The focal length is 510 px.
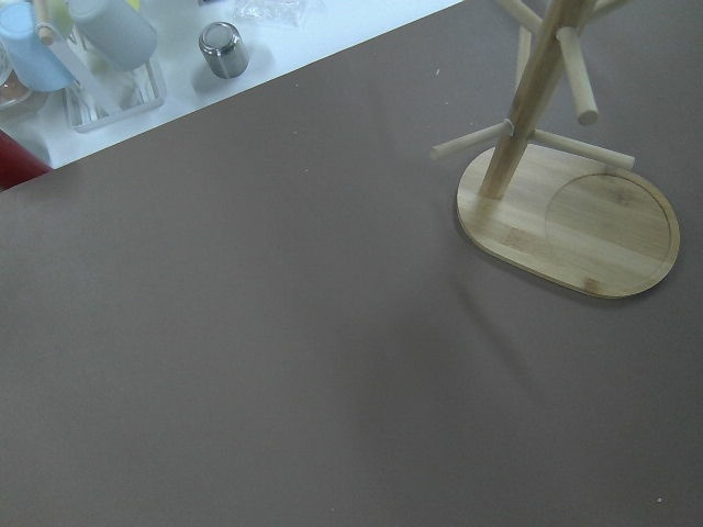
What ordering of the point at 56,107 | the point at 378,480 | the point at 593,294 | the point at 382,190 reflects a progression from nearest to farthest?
the point at 378,480 → the point at 593,294 → the point at 382,190 → the point at 56,107

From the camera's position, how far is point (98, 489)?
47.5cm

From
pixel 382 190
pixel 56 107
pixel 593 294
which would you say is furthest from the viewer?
pixel 56 107

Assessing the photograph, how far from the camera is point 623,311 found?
0.485 m

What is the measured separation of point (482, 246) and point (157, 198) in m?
0.352

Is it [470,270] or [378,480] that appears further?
[470,270]

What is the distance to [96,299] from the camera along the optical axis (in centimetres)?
53.2

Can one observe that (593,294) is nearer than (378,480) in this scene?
No

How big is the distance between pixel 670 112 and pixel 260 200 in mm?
447

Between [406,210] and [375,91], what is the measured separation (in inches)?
5.90

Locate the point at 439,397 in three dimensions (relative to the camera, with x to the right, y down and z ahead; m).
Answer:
(0.082, 0.122, 0.475)

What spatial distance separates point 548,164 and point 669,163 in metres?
0.125

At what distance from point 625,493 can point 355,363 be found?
26.0cm

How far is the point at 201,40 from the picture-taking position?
0.675 m

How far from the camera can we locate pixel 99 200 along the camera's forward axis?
1.857 feet

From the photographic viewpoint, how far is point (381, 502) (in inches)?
17.82

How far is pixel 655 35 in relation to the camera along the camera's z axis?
0.572 metres

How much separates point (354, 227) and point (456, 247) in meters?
0.107

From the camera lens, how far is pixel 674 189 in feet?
1.696

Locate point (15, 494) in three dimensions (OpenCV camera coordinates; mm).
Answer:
(-318, 216, 479)

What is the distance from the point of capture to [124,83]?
714 mm

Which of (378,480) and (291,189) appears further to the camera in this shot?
(291,189)

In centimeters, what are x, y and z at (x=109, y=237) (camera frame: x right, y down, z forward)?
(-26.2, -3.1, 55.1)
